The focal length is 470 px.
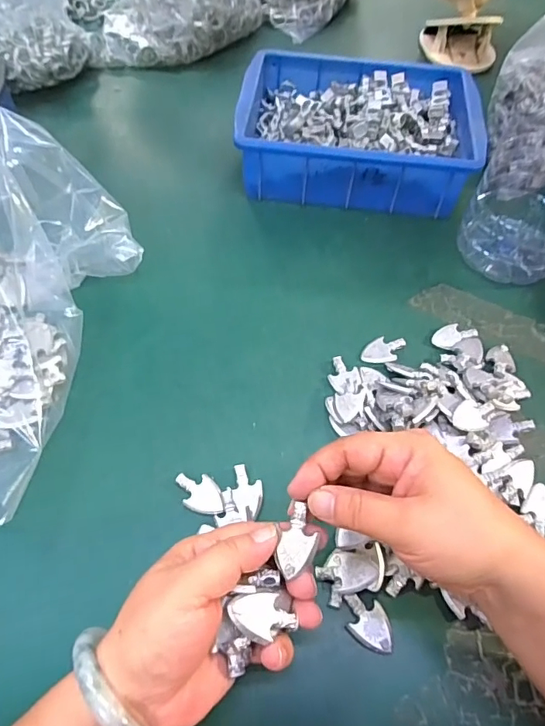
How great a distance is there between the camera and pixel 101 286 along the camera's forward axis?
1.446 feet

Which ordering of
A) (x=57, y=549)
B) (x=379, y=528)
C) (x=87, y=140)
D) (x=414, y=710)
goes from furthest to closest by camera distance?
(x=87, y=140), (x=57, y=549), (x=414, y=710), (x=379, y=528)

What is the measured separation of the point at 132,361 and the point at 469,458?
27.6 centimetres

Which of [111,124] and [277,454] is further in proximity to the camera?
[111,124]

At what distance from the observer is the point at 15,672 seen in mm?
284

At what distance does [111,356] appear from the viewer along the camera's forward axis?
1.312 feet

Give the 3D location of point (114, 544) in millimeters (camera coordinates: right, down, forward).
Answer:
(-107, 123, 322)

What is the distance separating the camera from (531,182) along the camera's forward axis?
517mm

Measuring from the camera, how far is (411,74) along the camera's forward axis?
1.734 ft

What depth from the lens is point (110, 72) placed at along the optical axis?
0.640 m

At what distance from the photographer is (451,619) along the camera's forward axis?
30.6 cm

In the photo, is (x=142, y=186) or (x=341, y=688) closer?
(x=341, y=688)

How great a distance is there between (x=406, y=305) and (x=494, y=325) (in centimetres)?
8.1

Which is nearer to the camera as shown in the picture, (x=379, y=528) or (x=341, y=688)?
(x=379, y=528)

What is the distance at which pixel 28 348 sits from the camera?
38.4cm

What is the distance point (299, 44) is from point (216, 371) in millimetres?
560

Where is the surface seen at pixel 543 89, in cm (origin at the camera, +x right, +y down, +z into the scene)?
(27.2, -27.5, 47.7)

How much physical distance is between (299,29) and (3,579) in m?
0.771

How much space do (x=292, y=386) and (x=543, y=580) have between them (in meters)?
0.222

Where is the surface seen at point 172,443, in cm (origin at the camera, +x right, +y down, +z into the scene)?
(-7.7, 6.2, 36.4)

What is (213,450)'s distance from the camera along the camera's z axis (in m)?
0.361

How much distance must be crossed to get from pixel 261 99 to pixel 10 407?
431 mm

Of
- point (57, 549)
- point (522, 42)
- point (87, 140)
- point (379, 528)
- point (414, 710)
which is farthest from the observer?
point (87, 140)
